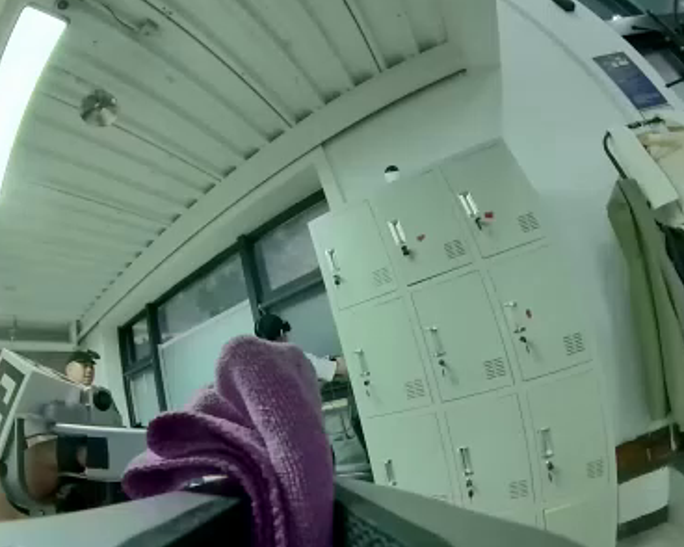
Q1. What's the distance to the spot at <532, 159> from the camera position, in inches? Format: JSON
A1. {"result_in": 57.9}

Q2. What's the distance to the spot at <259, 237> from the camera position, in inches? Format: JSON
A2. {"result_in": 96.1}

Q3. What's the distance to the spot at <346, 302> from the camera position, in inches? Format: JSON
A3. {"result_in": 46.3}

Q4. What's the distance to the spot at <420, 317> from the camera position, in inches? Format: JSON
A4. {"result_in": 41.6}

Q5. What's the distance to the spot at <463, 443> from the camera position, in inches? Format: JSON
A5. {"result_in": 34.8}

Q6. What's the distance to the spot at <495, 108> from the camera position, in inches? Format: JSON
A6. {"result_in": 63.4}

